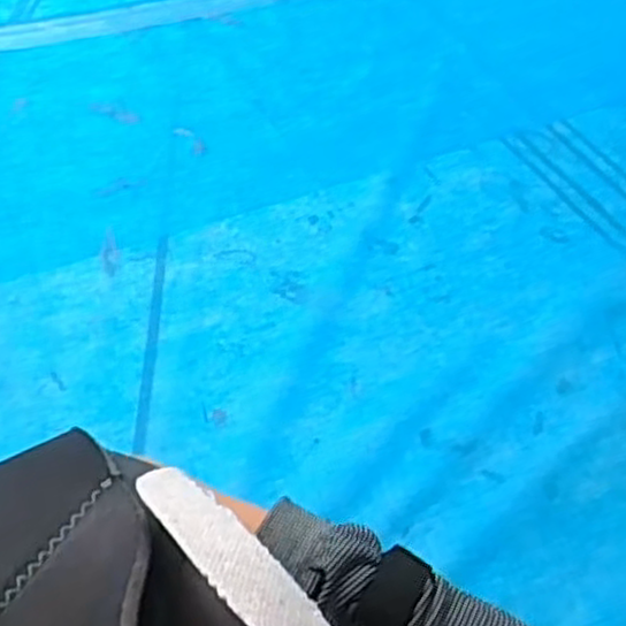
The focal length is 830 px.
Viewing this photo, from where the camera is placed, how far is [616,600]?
484 millimetres

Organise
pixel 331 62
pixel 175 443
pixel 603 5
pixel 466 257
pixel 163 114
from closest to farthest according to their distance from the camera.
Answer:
pixel 175 443, pixel 466 257, pixel 163 114, pixel 331 62, pixel 603 5

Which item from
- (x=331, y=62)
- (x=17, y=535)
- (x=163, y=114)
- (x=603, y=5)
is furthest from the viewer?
(x=603, y=5)

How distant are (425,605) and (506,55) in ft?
2.02

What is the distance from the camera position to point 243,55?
31.35 inches

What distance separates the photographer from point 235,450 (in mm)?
515

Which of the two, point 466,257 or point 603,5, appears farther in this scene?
point 603,5

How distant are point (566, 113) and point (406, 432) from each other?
1.360ft

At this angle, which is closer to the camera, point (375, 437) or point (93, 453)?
point (93, 453)

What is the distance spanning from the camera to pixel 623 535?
1.692ft

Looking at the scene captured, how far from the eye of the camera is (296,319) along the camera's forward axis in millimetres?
588

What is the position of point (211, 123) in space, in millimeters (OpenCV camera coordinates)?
(-90, -167, 722)

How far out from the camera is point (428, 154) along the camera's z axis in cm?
72.7

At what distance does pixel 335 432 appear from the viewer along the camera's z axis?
1.734 ft

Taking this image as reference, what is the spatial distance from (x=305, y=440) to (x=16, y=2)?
22.88 inches

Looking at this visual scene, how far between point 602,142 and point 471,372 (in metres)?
0.32

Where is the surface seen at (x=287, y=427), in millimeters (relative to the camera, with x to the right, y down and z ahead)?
(-17, 72, 529)

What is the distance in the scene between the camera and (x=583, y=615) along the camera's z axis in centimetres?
47.7

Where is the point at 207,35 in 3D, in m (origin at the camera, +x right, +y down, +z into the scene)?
(-0.106, -0.279, 0.816)

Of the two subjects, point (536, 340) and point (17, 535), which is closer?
point (17, 535)

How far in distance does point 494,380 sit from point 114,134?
0.38 meters

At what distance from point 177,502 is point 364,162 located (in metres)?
0.50

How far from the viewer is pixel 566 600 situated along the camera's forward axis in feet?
1.58
